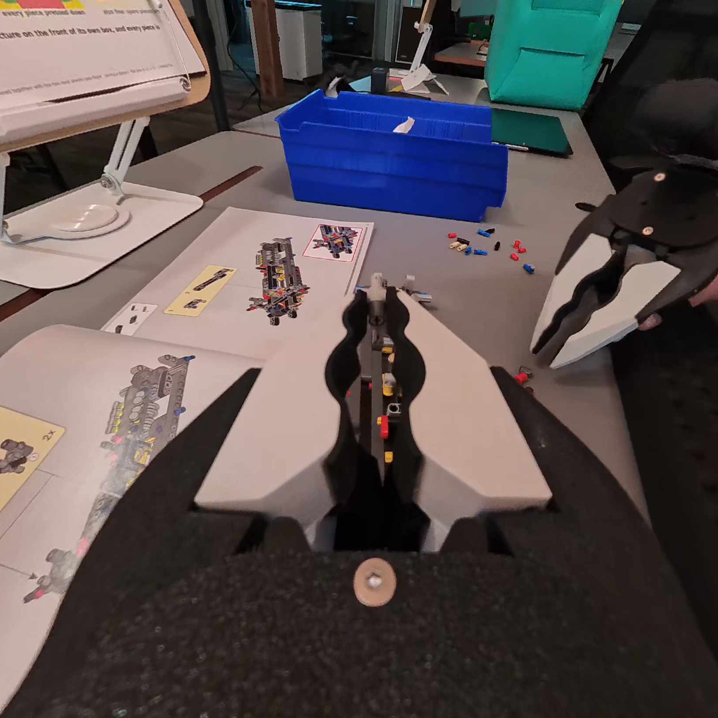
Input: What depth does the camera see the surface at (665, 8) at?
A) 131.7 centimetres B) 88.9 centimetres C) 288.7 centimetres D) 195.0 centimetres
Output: B) 88.9 centimetres
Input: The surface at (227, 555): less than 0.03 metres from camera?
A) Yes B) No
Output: B) No
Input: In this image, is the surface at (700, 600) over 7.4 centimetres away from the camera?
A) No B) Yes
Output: B) Yes
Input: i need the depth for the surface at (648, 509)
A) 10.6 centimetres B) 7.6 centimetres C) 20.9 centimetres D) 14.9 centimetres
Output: C) 20.9 centimetres
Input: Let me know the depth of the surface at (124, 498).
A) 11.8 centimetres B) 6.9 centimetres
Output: B) 6.9 centimetres
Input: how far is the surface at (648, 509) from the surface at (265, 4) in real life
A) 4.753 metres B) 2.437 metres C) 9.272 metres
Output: A) 4.753 metres
